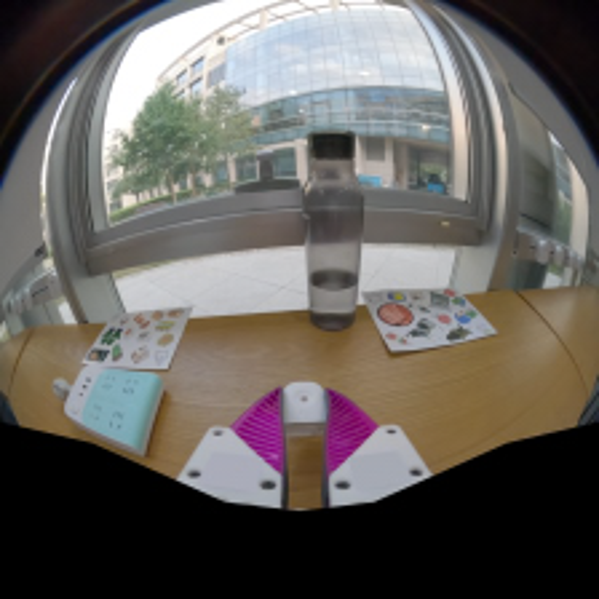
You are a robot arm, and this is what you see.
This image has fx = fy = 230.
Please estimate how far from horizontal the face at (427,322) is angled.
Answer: approx. 0 deg
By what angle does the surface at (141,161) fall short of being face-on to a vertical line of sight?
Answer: approx. 89 deg
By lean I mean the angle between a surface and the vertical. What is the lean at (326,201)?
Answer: approx. 15 deg
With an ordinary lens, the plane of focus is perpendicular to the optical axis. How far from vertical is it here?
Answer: approx. 32 deg
